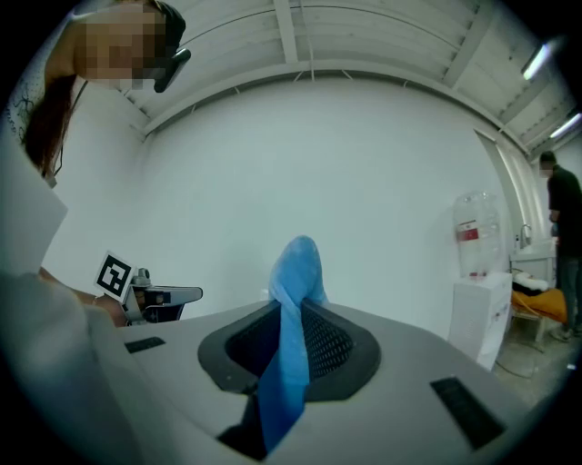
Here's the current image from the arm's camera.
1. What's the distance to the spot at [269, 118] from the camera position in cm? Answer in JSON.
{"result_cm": 83.4}
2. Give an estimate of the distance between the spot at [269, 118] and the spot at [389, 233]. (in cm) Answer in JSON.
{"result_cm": 109.0}
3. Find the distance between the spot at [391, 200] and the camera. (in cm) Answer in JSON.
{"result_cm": 62.7}
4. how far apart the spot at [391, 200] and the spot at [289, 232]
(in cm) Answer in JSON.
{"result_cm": 56.6}
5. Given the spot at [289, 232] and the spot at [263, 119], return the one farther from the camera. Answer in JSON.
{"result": "spot at [263, 119]"}
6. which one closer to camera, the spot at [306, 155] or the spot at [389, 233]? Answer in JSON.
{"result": "spot at [389, 233]"}
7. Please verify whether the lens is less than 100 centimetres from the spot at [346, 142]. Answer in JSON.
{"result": true}
